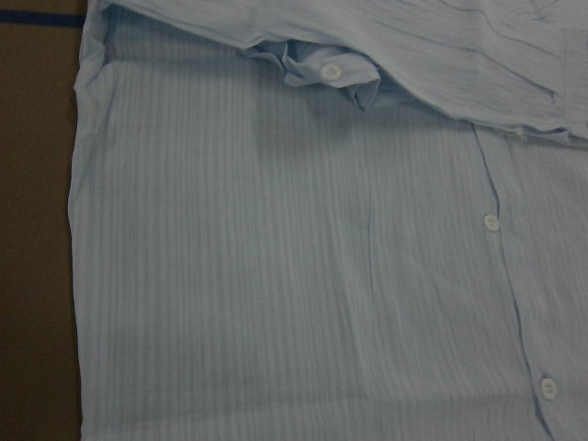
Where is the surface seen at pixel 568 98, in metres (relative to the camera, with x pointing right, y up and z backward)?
(0.220, 0.100, -0.342)

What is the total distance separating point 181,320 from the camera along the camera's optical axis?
0.226 meters

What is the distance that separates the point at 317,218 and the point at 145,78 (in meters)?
0.135

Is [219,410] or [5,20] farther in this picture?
[5,20]

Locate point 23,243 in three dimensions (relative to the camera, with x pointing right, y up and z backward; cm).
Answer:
(-14.0, -1.1, -22.0)

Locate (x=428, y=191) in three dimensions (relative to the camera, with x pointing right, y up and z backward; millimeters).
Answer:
(90, 21, -287)

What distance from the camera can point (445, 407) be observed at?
0.806 ft

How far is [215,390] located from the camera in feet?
0.723

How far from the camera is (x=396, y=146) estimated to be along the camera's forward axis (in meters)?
0.292

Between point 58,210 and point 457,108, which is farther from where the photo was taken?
point 457,108

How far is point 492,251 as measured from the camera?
28.4 centimetres

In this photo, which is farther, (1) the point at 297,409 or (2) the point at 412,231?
(2) the point at 412,231

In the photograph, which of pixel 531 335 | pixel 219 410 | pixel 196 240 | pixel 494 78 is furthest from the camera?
pixel 494 78

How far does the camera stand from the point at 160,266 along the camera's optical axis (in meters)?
0.231

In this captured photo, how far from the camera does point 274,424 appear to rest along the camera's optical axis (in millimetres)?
222

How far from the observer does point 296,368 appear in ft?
0.764

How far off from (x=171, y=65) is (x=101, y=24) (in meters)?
0.049

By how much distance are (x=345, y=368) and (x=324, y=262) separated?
0.201 feet

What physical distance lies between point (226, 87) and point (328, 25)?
7.6cm

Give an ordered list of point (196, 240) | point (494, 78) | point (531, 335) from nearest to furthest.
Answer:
point (196, 240) < point (531, 335) < point (494, 78)

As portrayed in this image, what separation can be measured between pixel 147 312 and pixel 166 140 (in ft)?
0.329

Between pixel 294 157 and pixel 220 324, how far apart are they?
0.112 meters

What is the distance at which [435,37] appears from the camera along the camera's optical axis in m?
0.328
